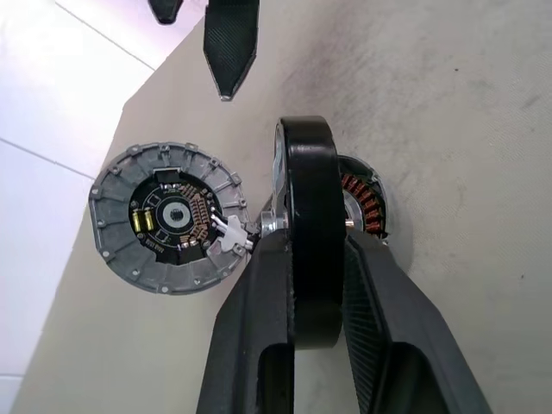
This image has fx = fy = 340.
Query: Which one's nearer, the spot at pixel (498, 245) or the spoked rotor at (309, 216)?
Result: the spoked rotor at (309, 216)
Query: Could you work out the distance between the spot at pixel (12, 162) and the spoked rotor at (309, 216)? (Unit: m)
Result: 0.696 m
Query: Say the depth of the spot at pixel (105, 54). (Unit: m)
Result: 0.731 m
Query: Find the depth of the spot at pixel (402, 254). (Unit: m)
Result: 0.159 m
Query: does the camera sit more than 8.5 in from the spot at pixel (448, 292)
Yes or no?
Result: no
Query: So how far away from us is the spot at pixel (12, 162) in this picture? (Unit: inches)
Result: 23.0 in
